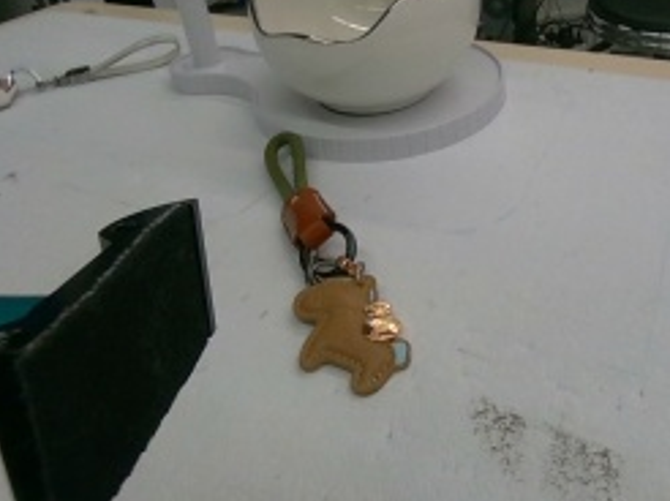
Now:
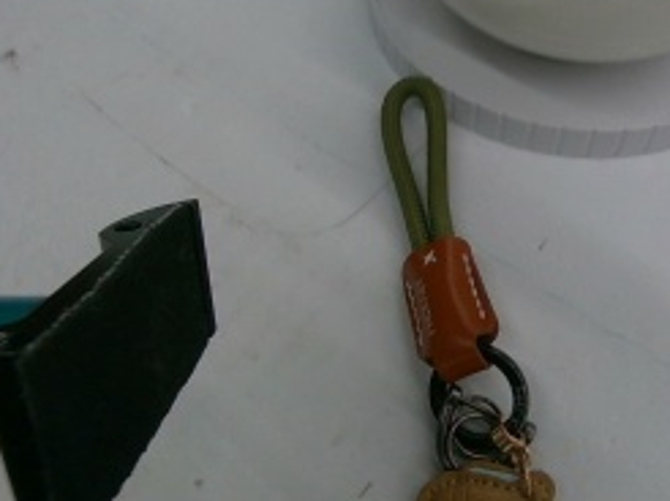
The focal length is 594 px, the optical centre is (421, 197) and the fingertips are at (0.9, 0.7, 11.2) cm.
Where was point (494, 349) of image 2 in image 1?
[335, 223]
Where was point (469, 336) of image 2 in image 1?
[319, 218]
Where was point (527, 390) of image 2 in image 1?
[355, 241]
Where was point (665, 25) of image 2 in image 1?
[416, 66]
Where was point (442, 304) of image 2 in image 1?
[302, 211]
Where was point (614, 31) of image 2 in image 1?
[386, 72]
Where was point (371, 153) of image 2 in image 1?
[260, 178]
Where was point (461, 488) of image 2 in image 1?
[319, 288]
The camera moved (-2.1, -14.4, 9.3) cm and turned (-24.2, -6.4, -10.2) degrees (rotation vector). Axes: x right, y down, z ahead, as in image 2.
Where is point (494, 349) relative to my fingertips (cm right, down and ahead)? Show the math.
Same point in image 1: (335, 223)
Lens distortion: small
With the camera's turn undone = (335, 223) rotated by (24.2, 6.4, 10.2) degrees = (419, -48)
Shift in y = -48 − 349 = -397 px
Pixels from centre = -48 − 197 = -245 px
Depth = (focal length × move down − pixels from centre × move ahead) ÷ shift = (594 × (-14.4) − (-245) × 9.3) ÷ (-397) = (-8553.6 − (-2278.5)) ÷ (-397) = -6275.1 ÷ (-397) = 15.8 cm
Right of the camera = (x − centre x) × depth ÷ focal length = (494 − 421) × 15.8 ÷ 594 = 1.9 cm
Down from the camera = (y − centre y) × depth ÷ focal length = (349 − 197) × 15.8 ÷ 594 = 4.0 cm
Offset = (right, down, depth) − fingertips = (1.9, 4.0, 15.8) − (0.9, 0.7, 11.2) = (1.0, 3.3, 4.6) cm
Would the fingertips close on that exact spot? no
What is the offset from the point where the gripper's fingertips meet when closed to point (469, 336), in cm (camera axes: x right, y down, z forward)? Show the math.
Same point in image 1: (319, 218)
Lens distortion: small
With the camera's turn undone = (319, 218) rotated by (24.2, 6.4, 10.2) degrees = (403, -57)
Shift in y = -57 − 336 = -393 px
Pixels from centre = -57 − 197 = -254 px
Depth = (focal length × move down − pixels from centre × move ahead) ÷ shift = (594 × (-14.4) − (-254) × 9.3) ÷ (-393) = (-8553.6 − (-2362.2)) ÷ (-393) = -6191.4 ÷ (-393) = 15.8 cm
Right of the camera = (x − centre x) × depth ÷ focal length = (469 − 421) × 15.8 ÷ 594 = 1.3 cm
Down from the camera = (y − centre y) × depth ÷ focal length = (336 − 197) × 15.8 ÷ 594 = 3.7 cm
Offset = (right, down, depth) − fingertips = (1.3, 3.7, 15.8) − (0.9, 0.7, 11.2) = (0.4, 3.0, 4.6) cm
Would the fingertips close on that exact spot? no
